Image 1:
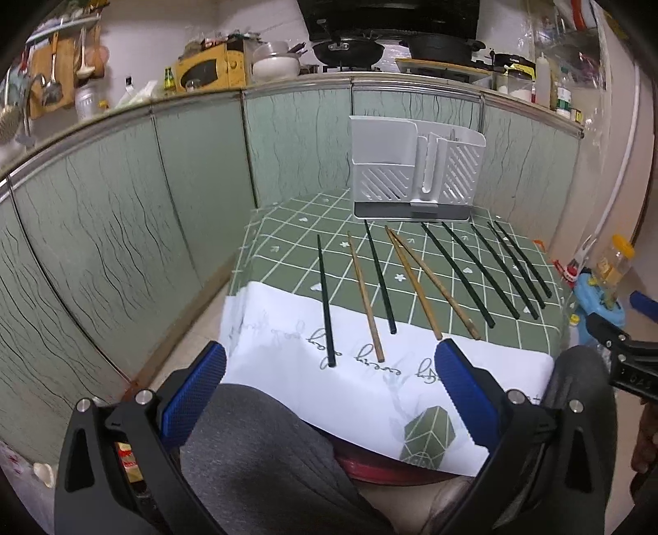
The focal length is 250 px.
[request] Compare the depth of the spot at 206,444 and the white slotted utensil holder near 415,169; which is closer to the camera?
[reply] The spot at 206,444, it seems.
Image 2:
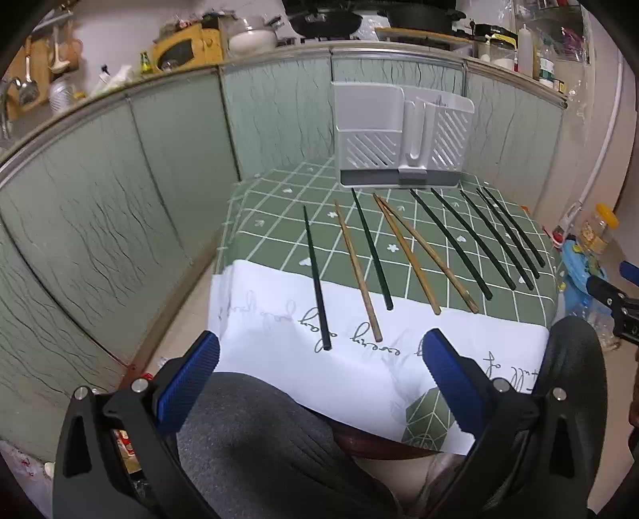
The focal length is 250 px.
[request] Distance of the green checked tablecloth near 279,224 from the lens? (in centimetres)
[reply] The camera is 35.4 centimeters from the green checked tablecloth near 279,224.
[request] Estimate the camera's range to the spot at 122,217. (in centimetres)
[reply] Looks like 50.4 centimeters.
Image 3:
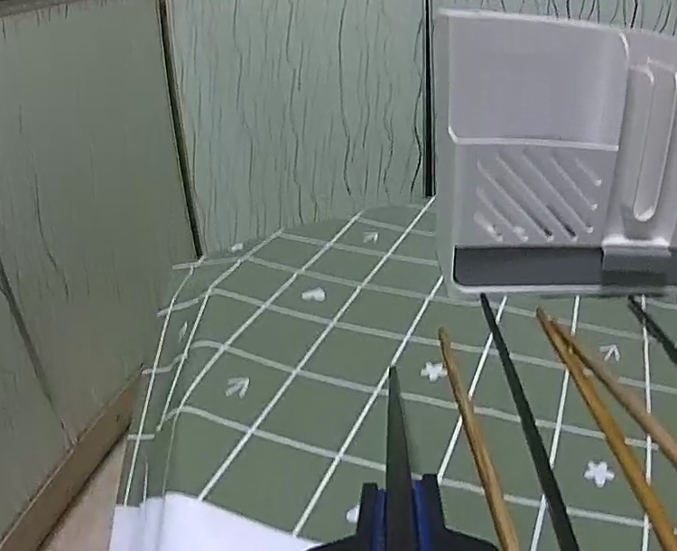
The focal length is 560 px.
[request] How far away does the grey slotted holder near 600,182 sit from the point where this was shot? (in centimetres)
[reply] 32.2 centimeters, roughly.
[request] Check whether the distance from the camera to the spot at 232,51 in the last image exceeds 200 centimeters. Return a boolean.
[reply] False
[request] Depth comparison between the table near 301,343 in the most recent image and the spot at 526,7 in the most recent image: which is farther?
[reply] That would be the spot at 526,7 in the most recent image.
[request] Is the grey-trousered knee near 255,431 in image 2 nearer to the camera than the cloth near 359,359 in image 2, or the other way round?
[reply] The grey-trousered knee is closest.
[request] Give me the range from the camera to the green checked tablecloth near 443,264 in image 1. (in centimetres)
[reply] Approximately 35.0 centimeters.
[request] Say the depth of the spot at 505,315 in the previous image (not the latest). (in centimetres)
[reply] Estimated at 21.9 centimeters.
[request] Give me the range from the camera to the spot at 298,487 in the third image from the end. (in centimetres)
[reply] Maybe 14.3 centimeters.
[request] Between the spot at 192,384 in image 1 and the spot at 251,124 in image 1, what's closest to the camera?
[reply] Should be the spot at 192,384 in image 1.
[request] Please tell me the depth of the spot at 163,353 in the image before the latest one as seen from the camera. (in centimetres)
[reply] Somewhere near 68.8 centimeters.
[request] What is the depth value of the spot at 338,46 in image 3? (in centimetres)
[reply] 81.7 centimeters or so.
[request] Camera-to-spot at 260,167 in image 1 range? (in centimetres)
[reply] Looks like 99.4 centimeters.
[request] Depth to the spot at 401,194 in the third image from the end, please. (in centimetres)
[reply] I'd estimate 41.8 centimeters.
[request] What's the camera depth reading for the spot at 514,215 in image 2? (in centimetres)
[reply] Somewhere near 35.4 centimeters.
